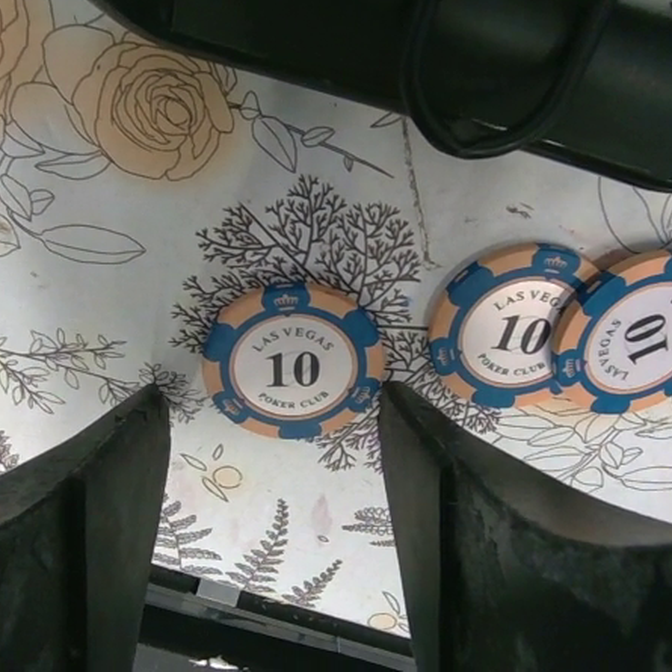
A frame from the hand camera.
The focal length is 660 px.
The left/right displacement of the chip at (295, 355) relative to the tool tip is 0.5 cm right.
